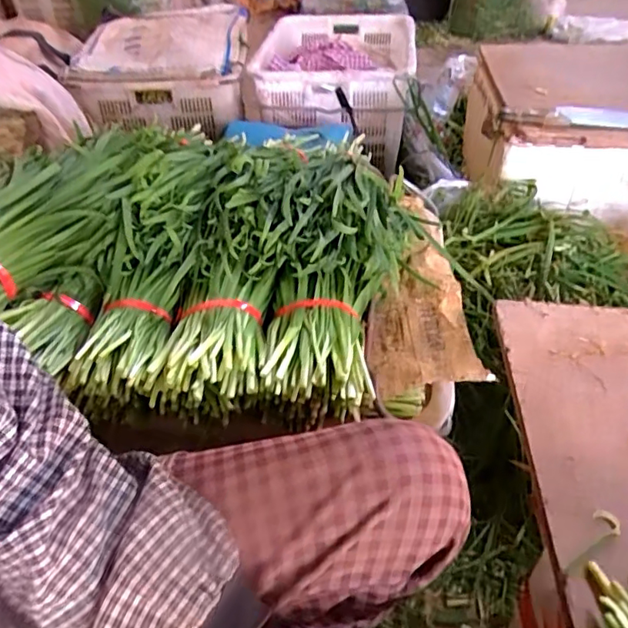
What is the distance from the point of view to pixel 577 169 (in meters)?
1.007

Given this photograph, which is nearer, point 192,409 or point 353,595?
point 353,595

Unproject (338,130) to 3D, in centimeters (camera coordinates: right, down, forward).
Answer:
(6.1, -46.4, 136.9)

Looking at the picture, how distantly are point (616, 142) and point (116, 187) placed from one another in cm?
80.8

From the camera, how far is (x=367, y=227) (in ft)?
1.981

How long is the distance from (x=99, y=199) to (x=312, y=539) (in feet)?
1.531

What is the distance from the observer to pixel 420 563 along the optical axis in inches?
14.65

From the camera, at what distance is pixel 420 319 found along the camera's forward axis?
63.4cm

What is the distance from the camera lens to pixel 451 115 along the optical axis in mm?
1747

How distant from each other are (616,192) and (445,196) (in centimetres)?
33.0

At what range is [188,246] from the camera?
2.051 ft

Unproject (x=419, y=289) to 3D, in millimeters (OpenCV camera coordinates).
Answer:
(127, -29, 655)

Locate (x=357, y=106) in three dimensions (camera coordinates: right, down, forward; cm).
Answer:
(13.2, -62.9, 164.4)

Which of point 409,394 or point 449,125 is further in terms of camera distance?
point 449,125

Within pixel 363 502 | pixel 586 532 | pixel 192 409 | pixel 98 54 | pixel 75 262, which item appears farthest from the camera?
pixel 98 54

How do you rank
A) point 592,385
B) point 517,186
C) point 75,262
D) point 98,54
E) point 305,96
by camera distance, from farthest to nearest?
point 98,54, point 305,96, point 517,186, point 75,262, point 592,385

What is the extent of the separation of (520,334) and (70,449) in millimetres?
480

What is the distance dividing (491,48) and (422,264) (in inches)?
39.61

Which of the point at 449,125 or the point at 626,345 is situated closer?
the point at 626,345

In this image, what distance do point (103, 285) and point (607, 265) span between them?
0.769 metres

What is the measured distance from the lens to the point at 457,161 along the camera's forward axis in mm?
1677

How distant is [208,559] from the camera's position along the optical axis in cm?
33.2

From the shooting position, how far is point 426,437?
39.1cm
